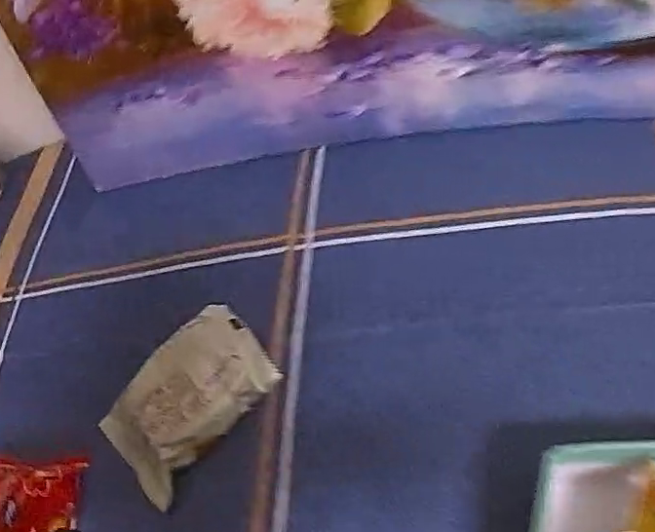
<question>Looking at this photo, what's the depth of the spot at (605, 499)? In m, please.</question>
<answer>0.188 meters.</answer>
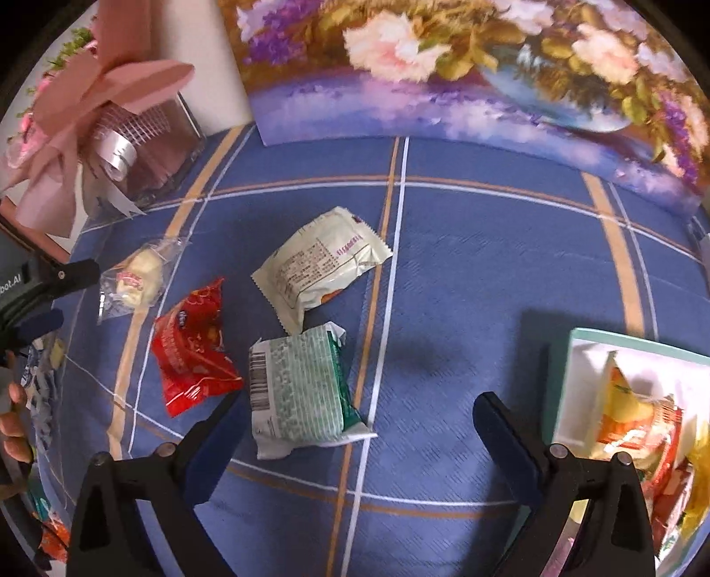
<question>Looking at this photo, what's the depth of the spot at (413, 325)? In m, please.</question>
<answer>0.163 meters.</answer>
